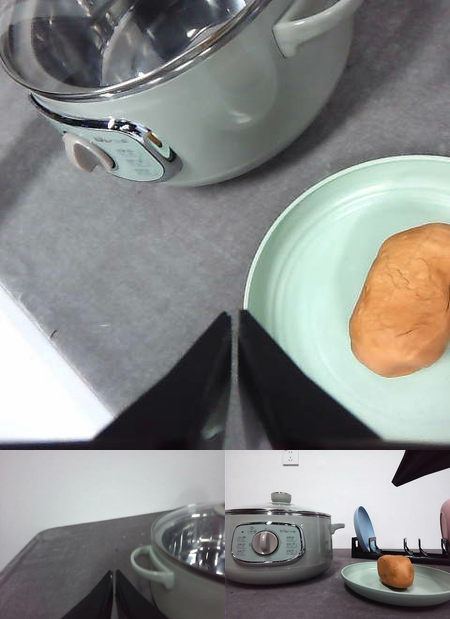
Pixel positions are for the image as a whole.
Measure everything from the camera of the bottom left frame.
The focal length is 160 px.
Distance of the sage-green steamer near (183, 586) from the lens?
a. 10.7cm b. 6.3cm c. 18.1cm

c.

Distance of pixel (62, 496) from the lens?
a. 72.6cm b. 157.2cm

a.

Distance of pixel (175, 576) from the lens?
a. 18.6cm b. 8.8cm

a.

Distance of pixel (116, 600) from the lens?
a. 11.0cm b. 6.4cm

a.

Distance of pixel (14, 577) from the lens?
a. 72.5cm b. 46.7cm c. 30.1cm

b.

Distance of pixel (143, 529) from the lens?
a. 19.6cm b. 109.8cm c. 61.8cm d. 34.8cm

c.

